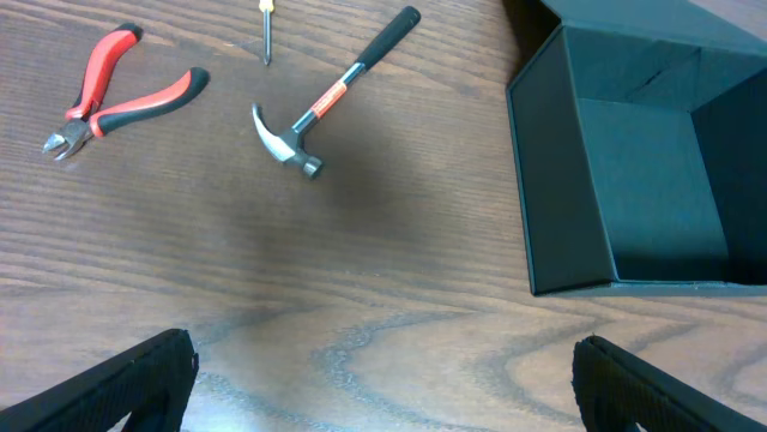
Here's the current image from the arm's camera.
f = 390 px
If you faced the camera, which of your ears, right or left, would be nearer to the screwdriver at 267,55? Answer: Right.
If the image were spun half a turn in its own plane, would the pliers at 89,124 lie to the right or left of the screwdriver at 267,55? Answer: Right.
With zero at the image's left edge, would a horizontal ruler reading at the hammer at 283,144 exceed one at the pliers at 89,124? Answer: Yes.
